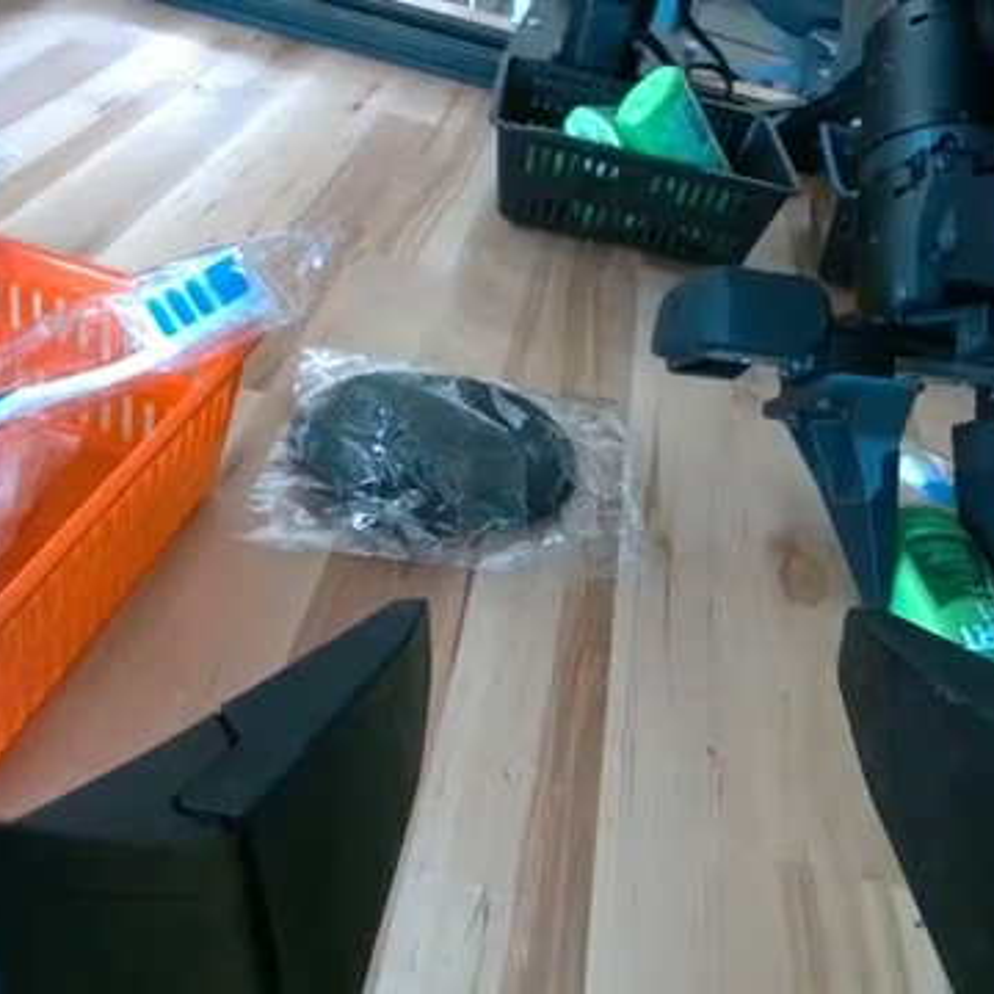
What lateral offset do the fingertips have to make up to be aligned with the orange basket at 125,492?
Maybe 11.0 centimetres to the left.
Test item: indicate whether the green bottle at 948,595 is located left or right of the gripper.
My answer: right.
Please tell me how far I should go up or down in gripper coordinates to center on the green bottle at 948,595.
Shift 6.9 centimetres down.
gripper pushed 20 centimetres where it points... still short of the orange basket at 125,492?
no
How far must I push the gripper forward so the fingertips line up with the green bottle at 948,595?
16.1 centimetres in the pointing direction.
